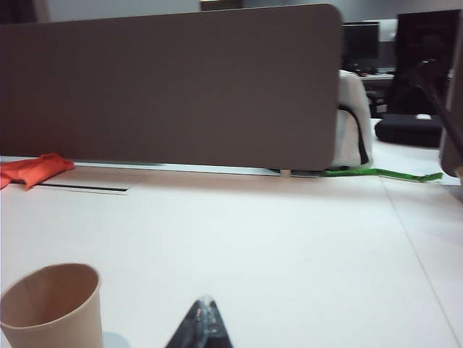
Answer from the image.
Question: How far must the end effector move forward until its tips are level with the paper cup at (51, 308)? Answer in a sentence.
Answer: Along the gripper's pointing direction, the paper cup at (51, 308) lies ahead of the fingertips by 12.1 centimeters.

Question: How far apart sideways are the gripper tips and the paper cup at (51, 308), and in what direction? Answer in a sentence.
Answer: The side-to-side move that centers the gripper on the paper cup at (51, 308) is 15.7 centimeters left.

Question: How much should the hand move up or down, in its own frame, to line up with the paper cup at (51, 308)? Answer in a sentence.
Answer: In the gripper's frame, the paper cup at (51, 308) sits relative to its pointing line, up or down, at 17.3 centimeters down.

